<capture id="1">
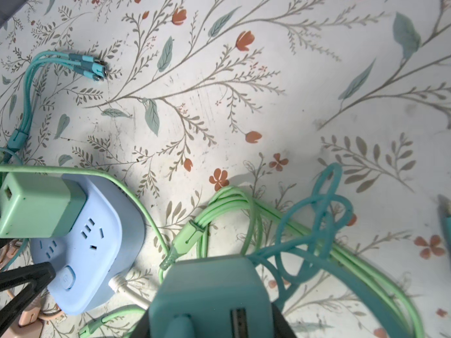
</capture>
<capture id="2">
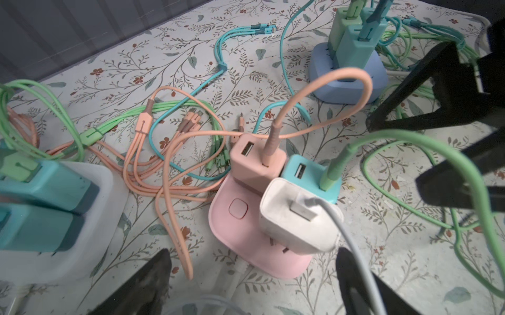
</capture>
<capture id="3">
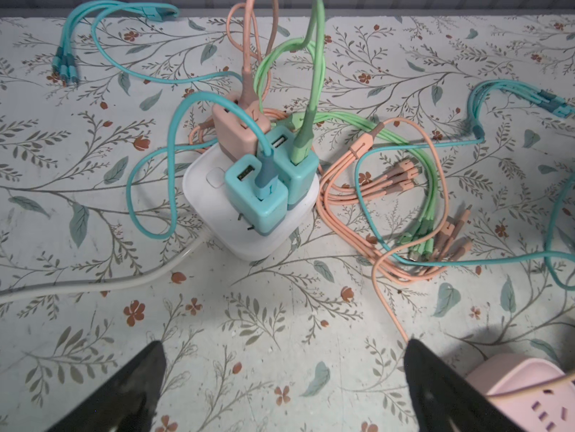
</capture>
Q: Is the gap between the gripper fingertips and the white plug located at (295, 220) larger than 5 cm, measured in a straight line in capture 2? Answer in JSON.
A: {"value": false}
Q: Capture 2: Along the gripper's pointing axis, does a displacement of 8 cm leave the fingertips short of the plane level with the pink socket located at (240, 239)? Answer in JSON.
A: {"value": false}
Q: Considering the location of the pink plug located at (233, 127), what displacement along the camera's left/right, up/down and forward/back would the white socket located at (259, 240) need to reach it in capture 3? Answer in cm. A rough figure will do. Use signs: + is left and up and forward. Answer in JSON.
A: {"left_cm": 2, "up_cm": 7, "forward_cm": -2}
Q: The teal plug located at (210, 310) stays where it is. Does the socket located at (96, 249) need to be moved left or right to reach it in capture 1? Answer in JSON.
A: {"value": "right"}
